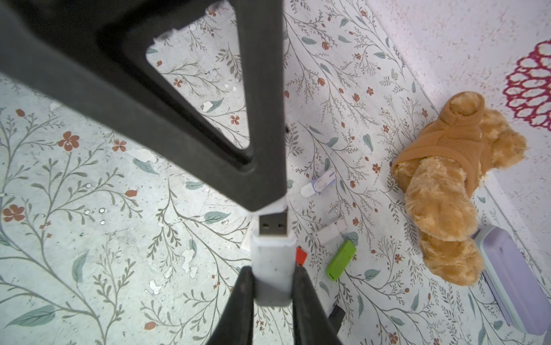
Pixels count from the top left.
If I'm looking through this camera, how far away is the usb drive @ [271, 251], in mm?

Approximately 85 mm.

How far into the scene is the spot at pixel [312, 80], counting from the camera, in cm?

Close to 33.3 cm.

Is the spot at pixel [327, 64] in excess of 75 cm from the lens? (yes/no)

no

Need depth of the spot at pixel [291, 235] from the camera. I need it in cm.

8.8 cm.

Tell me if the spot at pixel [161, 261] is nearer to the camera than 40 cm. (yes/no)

yes

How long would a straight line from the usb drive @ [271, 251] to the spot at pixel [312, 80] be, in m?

Estimated: 0.311 m.

